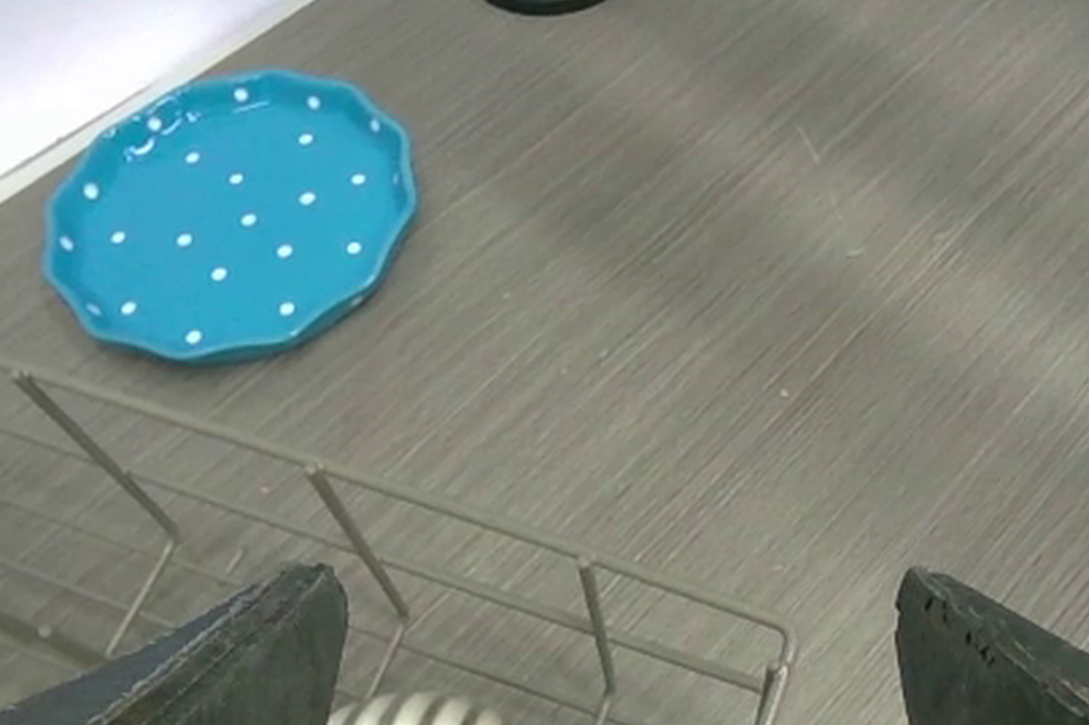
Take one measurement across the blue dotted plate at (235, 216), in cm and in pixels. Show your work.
Physical span ~ 19.2 cm
Opposite edges: (48, 243), (413, 193)
Apparent span = sqrt((413 - 48)**2 + (243 - 193)**2) = 368 px
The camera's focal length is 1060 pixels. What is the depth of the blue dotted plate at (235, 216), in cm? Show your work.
Depth = focal length * physical span / apparent span = 1060 * 19.2 / 368 = 55.3 cm
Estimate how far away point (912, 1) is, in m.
0.645
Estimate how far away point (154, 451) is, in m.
0.511
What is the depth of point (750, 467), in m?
0.493
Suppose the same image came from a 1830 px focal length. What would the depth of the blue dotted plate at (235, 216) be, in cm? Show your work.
Depth = focal length * physical span / apparent span = 1830 * 19.2 / 368 = 95.5 cm
